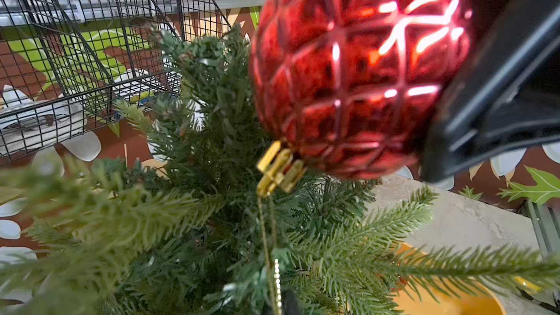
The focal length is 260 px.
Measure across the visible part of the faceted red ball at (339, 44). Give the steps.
Actual span ≈ 4.1 cm
Endpoints: (263, 8), (440, 92)
Span in the image = √((440 − 263)² + (92 − 8)²) = 196 px
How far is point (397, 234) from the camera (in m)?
0.164
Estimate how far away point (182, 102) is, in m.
0.140
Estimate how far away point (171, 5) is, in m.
0.462
